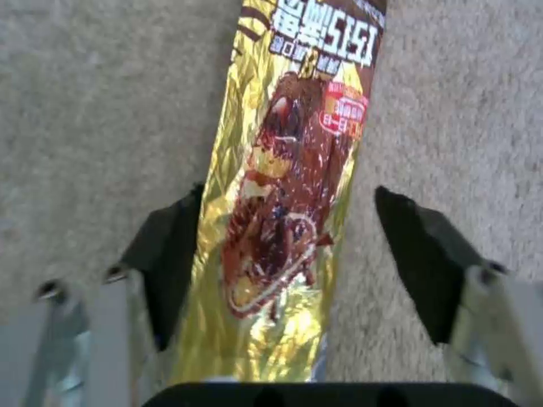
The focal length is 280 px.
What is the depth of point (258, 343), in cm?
11.6
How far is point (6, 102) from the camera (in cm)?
11.1
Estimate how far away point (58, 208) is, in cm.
11.4
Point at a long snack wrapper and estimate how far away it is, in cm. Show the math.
Location: (278, 190)
Endpoints: (207, 177), (347, 204)
Size in the image = √((347 − 207)² + (204 − 177)²) = 143 px
Real size ≈ 6.9 cm
Distance = focal length × real size / size in the image = 280 × 6.9 / 143 = 13.5 cm
